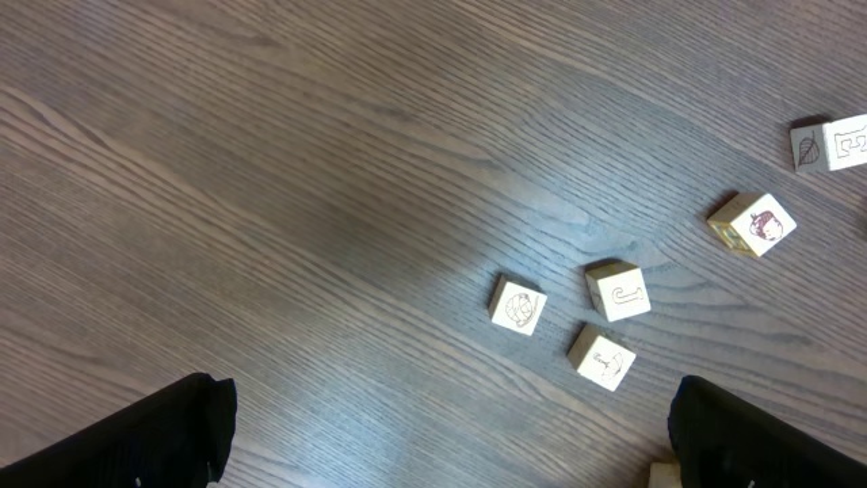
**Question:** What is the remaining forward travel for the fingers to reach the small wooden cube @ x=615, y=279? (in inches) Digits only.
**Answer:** 7

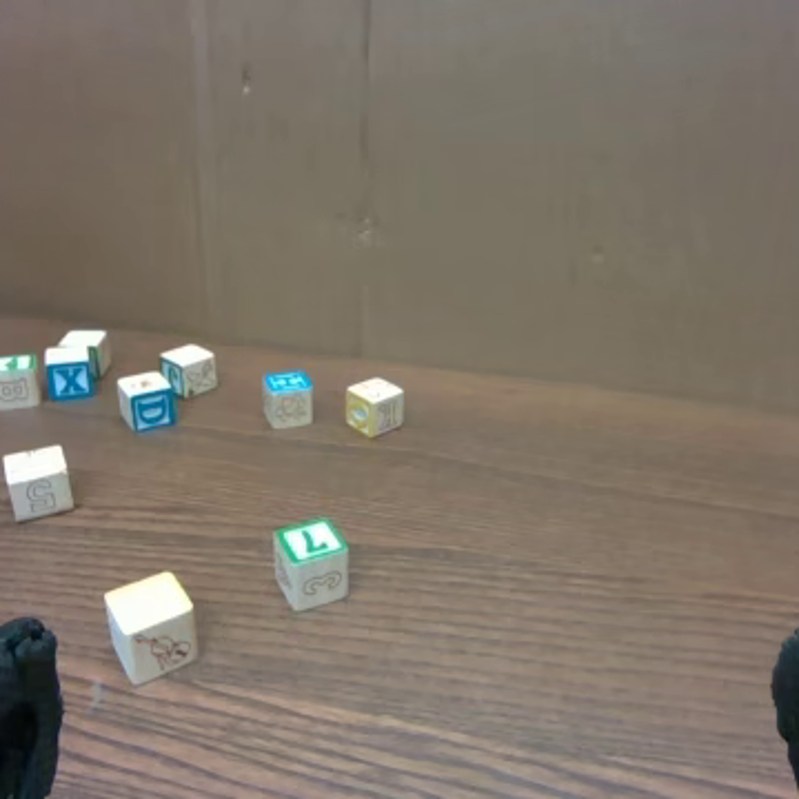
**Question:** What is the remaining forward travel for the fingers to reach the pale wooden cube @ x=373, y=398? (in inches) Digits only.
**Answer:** 15

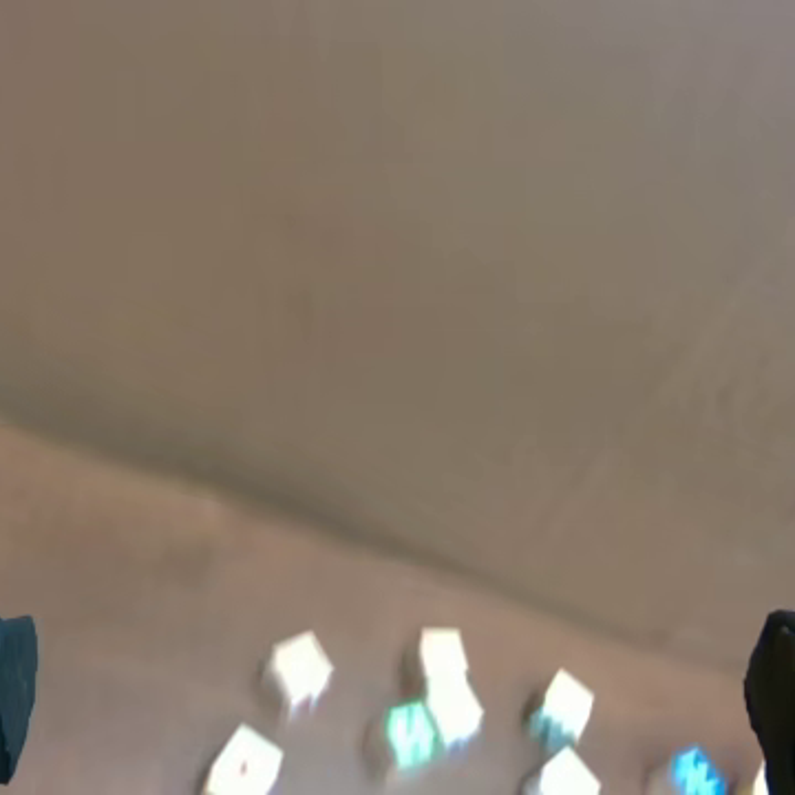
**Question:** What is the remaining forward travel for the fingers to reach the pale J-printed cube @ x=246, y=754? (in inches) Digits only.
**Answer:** 8

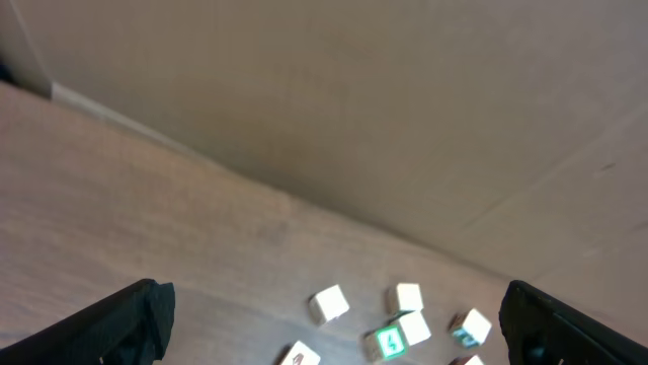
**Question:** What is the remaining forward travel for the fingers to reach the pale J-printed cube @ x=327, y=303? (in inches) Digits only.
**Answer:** 8

